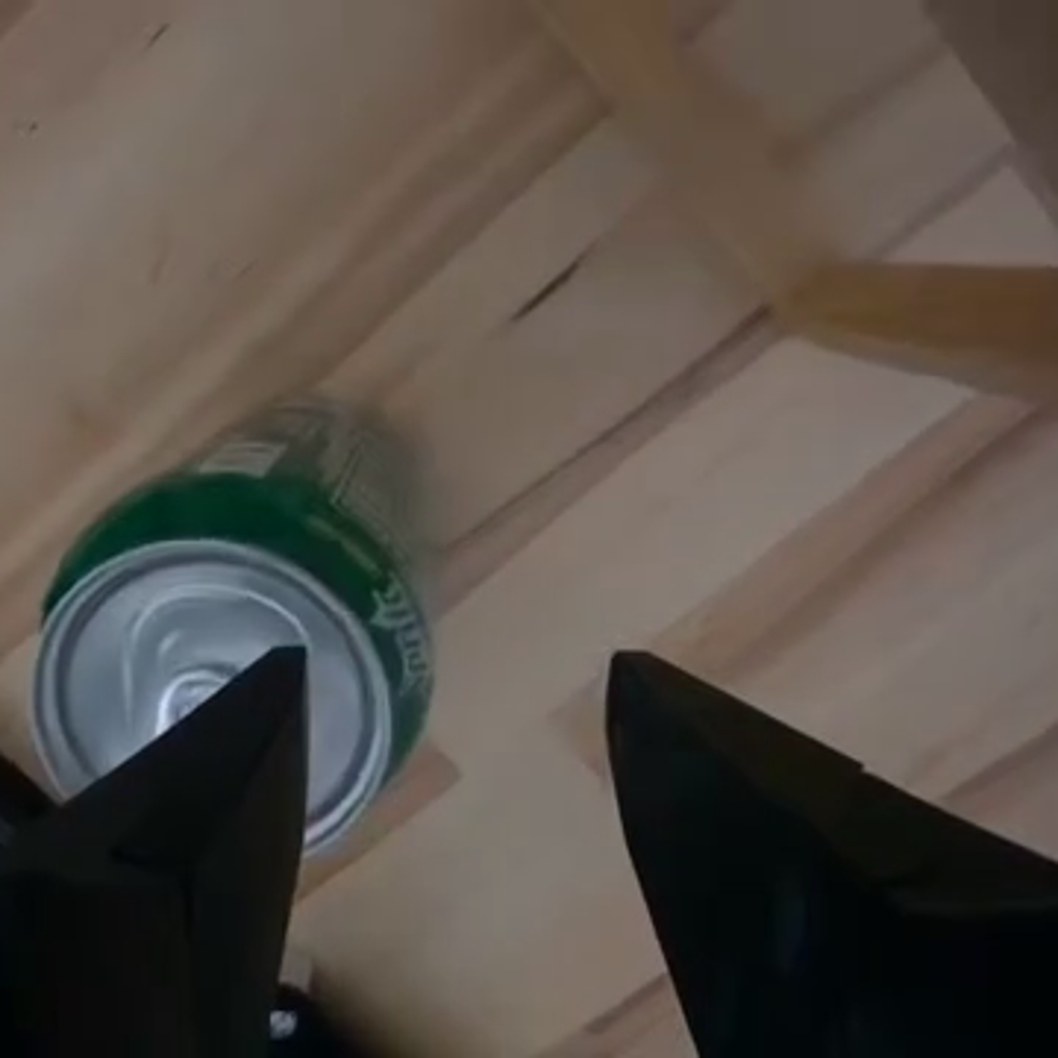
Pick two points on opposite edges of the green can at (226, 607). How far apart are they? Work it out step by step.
Actual span ≈ 5.8 cm
Edges: (59, 568), (431, 655)
Span in pixels = √((431 − 59)² + (655 − 568)²) = 382 px
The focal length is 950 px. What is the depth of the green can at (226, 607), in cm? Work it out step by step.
Distance = focal length × actual span ÷ span in pixels = 950 × 5.8 ÷ 382 = 14.4 cm
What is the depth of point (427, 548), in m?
0.261
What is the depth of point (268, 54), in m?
0.228
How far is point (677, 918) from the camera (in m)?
0.089
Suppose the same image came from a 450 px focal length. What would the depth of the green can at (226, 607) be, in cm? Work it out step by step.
Distance = focal length × actual span ÷ span in pixels = 450 × 5.8 ÷ 382 = 6.8 cm
